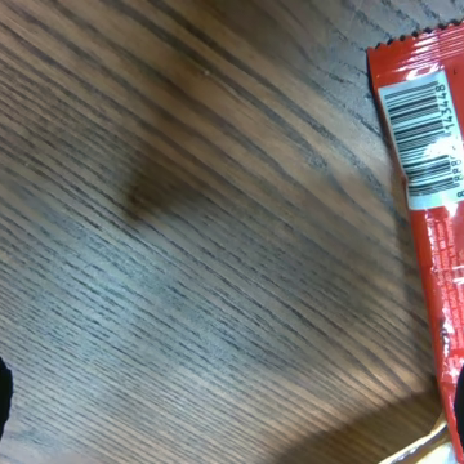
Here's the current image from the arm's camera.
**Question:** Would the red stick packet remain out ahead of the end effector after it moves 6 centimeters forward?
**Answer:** No.

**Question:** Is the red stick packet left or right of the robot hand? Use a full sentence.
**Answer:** To center on the red stick packet, the arm must translate right.

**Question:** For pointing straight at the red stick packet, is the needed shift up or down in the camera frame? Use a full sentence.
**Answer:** In the wrist camera frame, the gripper points at the red stick packet by going up.

